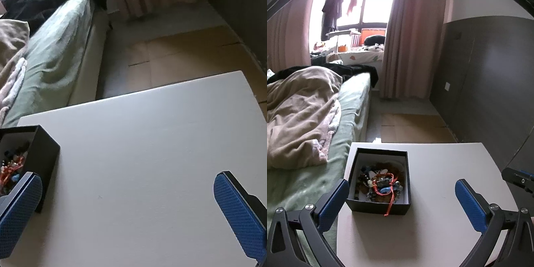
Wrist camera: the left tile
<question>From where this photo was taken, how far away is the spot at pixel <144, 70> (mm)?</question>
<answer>Approximately 1059 millimeters.</answer>
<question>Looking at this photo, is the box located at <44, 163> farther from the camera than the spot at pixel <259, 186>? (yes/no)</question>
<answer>yes</answer>
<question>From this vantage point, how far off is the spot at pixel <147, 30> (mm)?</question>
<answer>Maybe 1297 millimeters.</answer>
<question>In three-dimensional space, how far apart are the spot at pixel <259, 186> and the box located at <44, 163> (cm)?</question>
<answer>roughly 27.6 centimeters</answer>
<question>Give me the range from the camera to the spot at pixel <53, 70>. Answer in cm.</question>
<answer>Depth: 58.0 centimeters.</answer>
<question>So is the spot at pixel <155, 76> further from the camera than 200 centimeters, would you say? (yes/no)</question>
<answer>no</answer>
